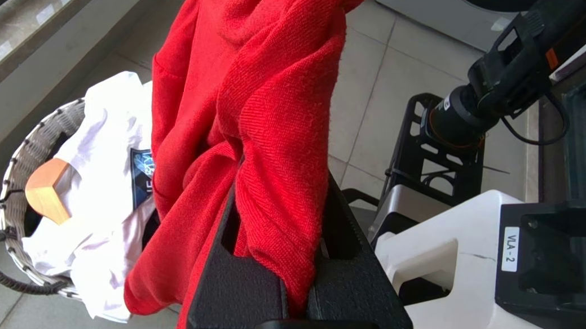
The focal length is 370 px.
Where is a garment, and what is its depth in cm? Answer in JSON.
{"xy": [87, 248], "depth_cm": 57.5}
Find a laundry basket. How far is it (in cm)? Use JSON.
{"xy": [62, 121], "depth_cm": 69.2}
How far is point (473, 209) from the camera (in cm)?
35.5
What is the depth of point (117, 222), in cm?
59.6
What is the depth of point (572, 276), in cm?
27.3
